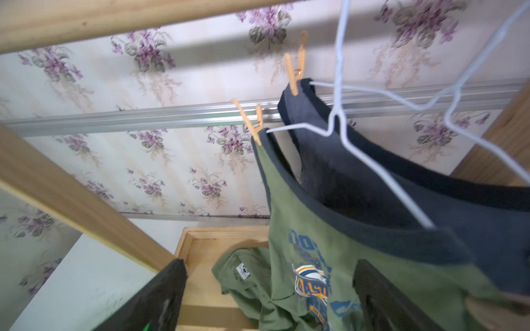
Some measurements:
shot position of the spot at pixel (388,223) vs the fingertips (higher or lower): higher
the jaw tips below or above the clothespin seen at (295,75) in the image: below
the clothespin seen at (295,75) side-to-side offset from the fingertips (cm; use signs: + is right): +4
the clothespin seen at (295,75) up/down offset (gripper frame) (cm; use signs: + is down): -8
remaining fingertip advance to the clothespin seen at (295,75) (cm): 25
